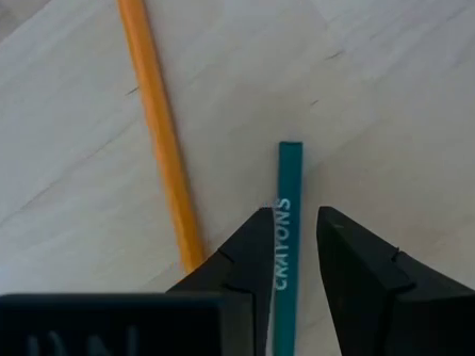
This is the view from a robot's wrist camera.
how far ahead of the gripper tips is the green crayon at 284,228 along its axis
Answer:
6 mm
